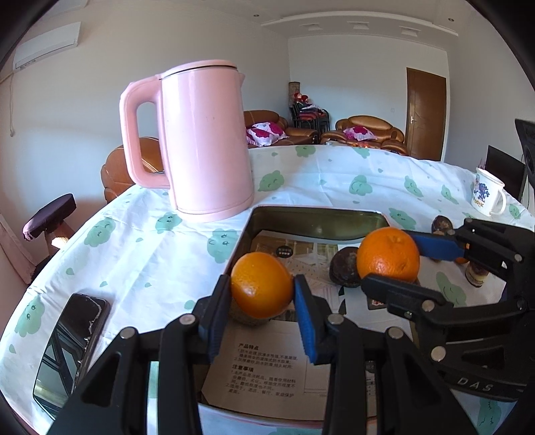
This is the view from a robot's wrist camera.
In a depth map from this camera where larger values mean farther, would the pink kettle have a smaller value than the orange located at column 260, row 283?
No
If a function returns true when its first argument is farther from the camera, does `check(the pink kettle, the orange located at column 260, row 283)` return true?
Yes
